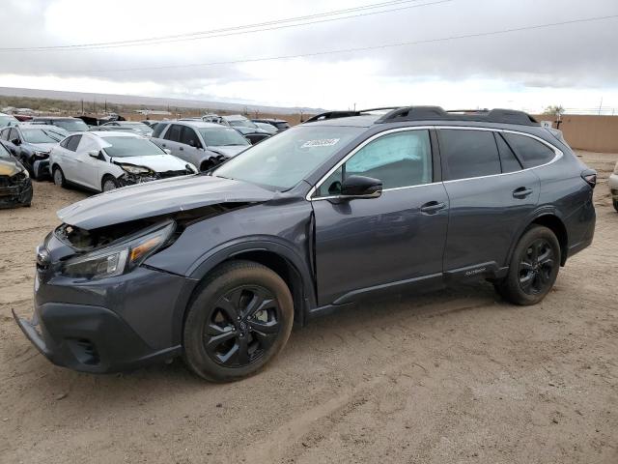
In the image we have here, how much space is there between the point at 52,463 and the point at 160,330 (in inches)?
33.6

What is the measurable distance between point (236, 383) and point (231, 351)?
240 millimetres

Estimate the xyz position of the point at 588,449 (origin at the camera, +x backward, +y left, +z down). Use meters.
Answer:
(-2.88, -1.55, 1.20)

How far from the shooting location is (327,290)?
370 cm

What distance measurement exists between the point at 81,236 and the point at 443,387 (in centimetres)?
260

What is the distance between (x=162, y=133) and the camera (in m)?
14.1

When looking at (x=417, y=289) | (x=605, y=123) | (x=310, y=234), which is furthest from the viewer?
(x=605, y=123)

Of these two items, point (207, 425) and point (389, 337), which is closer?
point (207, 425)

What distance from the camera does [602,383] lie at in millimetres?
3572

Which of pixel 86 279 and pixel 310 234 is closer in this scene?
pixel 86 279

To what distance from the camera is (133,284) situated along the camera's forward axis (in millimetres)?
2941

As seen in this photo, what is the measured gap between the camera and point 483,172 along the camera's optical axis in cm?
452

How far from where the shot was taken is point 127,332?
2.96m

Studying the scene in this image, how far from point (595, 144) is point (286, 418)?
108ft

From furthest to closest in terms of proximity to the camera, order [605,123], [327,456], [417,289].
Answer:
1. [605,123]
2. [417,289]
3. [327,456]

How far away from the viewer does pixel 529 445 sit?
2.88 metres

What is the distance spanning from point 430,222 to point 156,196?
2.07 m

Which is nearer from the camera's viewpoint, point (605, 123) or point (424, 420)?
point (424, 420)

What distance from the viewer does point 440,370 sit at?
369 cm

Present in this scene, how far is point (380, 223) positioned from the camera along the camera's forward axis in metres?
3.81

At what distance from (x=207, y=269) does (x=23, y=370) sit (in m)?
1.60

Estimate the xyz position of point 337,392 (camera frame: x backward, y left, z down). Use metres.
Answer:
(-3.38, -0.19, 1.05)

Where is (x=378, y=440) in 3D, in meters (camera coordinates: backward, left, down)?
(-2.91, -0.39, 1.17)
